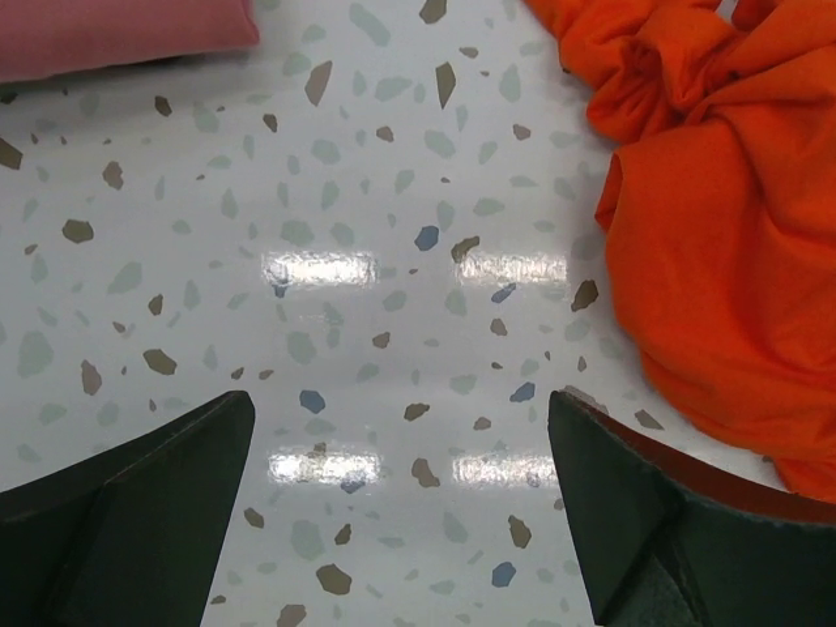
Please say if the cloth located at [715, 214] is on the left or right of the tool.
Right

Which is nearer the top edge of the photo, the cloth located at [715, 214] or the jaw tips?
The cloth located at [715, 214]

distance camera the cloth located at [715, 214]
0.231 m

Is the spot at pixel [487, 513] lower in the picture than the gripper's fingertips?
Yes

